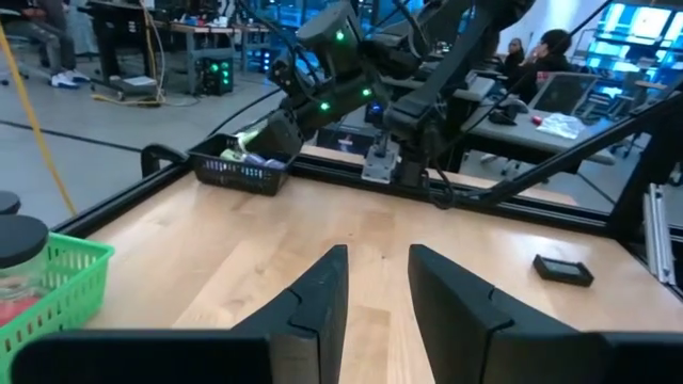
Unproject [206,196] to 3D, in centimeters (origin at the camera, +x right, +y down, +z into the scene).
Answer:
(-20.1, 0.2, 50.4)

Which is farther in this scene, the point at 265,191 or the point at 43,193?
the point at 43,193

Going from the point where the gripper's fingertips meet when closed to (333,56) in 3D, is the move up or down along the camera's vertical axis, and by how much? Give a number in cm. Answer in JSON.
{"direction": "up", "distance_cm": 18.9}

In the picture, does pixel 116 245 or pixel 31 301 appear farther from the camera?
pixel 116 245

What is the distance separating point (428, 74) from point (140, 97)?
12.494 feet

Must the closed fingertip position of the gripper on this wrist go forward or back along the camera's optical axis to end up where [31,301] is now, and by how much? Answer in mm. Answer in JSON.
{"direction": "forward", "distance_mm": 132}

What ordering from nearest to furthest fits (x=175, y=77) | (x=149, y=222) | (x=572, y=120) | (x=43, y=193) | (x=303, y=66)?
(x=149, y=222) < (x=303, y=66) < (x=572, y=120) < (x=43, y=193) < (x=175, y=77)

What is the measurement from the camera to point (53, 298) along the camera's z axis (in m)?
0.246

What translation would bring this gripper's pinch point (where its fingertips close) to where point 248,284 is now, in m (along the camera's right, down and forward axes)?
(-0.110, 0.073, 0.248)

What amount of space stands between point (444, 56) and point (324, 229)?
1.110 feet

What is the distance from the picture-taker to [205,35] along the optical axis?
3980 mm

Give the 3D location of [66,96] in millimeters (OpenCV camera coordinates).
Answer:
(-2732, -974, 3366)

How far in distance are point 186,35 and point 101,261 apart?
13.570 feet

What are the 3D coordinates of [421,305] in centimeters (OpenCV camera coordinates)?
(2.1, 2.9, 9.2)

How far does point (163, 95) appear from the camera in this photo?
3.863m

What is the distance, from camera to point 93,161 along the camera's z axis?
7.526ft

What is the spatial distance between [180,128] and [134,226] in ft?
9.637

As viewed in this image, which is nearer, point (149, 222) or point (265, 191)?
point (149, 222)

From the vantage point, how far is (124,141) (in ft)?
8.548

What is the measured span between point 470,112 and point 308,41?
61.3 cm

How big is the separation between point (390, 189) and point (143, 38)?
4025 mm

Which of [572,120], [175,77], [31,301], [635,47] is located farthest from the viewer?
[175,77]

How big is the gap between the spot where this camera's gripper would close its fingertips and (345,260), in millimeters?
20

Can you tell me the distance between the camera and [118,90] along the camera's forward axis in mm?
3514

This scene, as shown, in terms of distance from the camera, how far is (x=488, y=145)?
896 mm

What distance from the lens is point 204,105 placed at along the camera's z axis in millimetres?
3797

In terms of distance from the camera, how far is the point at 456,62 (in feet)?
1.796
